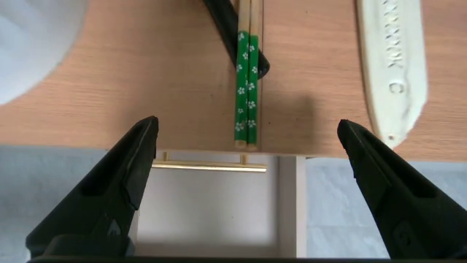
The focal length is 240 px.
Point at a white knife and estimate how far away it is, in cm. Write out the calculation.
Location: (392, 66)
Edge pixels: (363, 75), (426, 69)
Size in pixels = sqrt((426 - 363)^2 + (75 - 69)^2) = 63 px
True size: about 5.2 cm
Depth = focal length * true size / size in pixels = 240 * 5.2 / 63 = 19.8 cm
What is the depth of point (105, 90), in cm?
18.4
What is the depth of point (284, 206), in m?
0.510
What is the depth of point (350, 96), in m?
0.200
